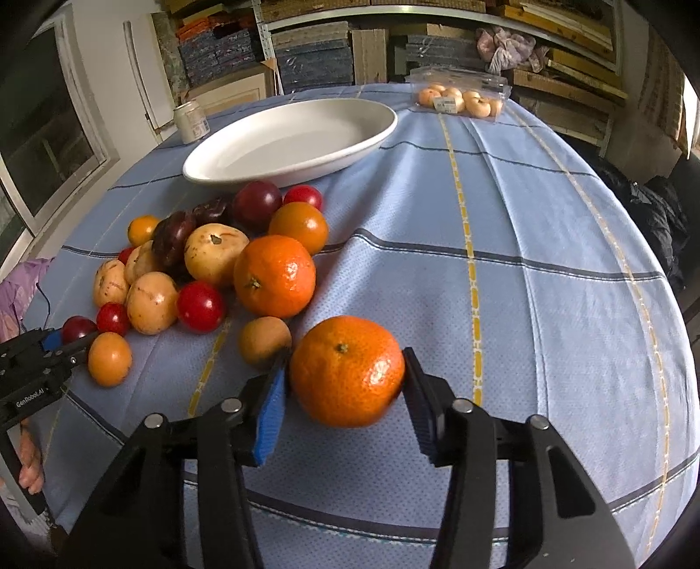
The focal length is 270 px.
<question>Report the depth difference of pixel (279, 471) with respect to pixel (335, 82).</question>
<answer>Roughly -39.6 inches</answer>
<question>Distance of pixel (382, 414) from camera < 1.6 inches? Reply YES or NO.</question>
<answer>NO</answer>
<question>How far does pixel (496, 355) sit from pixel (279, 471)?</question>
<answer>Roughly 4.9 inches</answer>
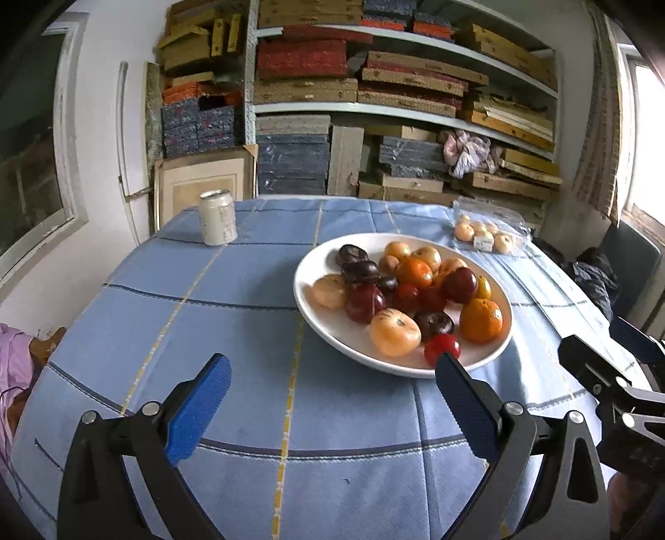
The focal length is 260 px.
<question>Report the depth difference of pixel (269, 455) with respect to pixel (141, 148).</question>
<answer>Roughly -34.0 inches</answer>
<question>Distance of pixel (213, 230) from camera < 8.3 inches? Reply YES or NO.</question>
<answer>NO</answer>
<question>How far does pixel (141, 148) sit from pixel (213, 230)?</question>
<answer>Roughly 51.7 inches</answer>
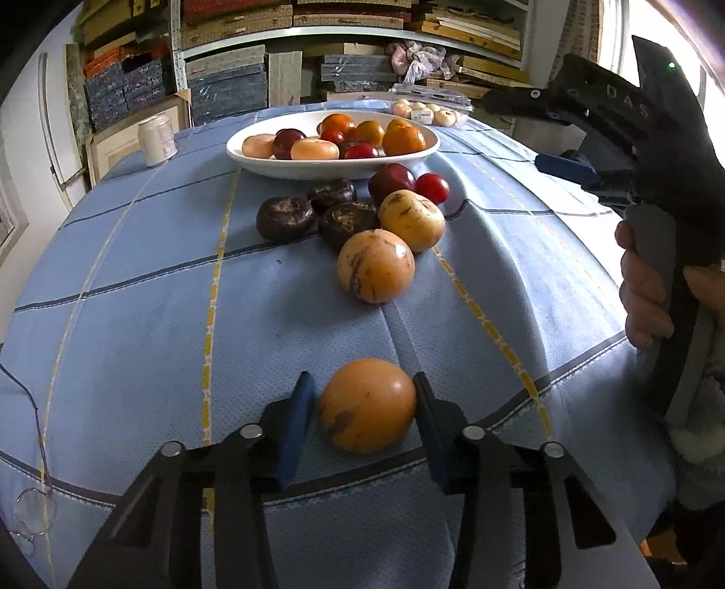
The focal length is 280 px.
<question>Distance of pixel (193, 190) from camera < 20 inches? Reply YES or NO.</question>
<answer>YES</answer>
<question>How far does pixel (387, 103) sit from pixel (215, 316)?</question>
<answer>Roughly 27.4 inches</answer>
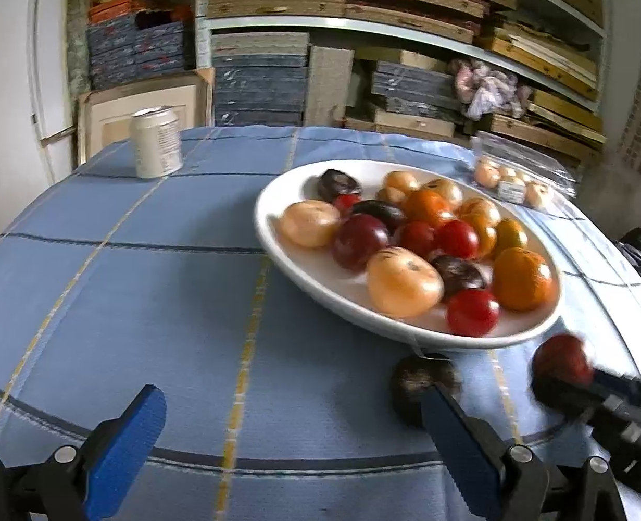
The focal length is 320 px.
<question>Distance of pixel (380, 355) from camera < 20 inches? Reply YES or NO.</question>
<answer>YES</answer>
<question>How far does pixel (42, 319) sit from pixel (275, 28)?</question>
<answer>Roughly 54.2 inches</answer>
